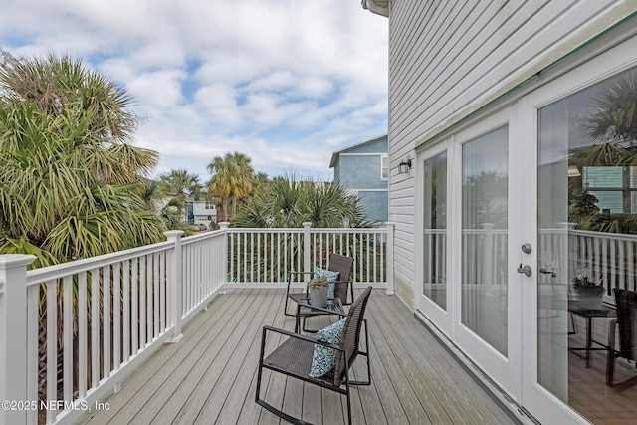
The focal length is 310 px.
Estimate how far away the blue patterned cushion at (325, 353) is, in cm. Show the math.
Opposite edges: (345, 318), (311, 377)
Real size: about 44.3 cm
Size in the image = sqrt((345 - 311)^2 + (377 - 318)^2) = 68 px
Distance = focal length * real size / size in the image = 310 * 44.3 / 68 = 202.0 cm
